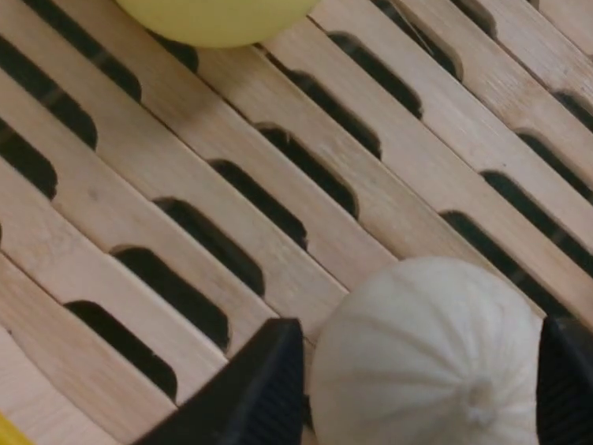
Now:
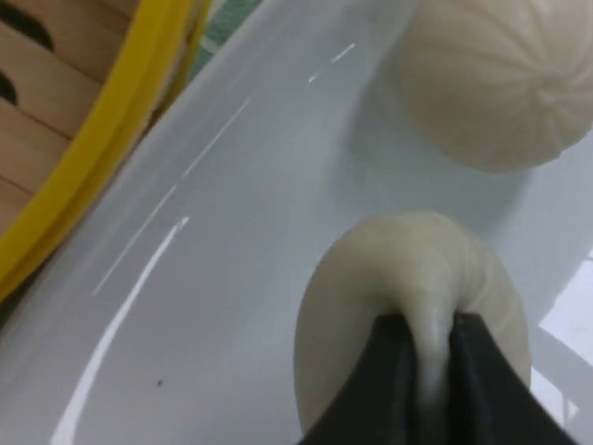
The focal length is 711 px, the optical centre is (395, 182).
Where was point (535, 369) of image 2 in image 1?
out of view
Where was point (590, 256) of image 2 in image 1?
out of view
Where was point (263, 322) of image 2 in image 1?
out of view
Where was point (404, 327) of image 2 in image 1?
on the gripper
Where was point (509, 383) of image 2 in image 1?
on the gripper
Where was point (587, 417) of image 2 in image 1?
out of view
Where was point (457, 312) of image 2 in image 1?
on the gripper
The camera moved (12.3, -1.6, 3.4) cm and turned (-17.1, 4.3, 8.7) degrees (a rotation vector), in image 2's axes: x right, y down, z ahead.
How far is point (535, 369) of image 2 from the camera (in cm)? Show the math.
Same point in image 1: out of view, so can't triangulate
Depth: about 21.2 cm
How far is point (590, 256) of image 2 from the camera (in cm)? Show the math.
Same point in image 1: out of view, so can't triangulate
Depth: about 21.1 cm
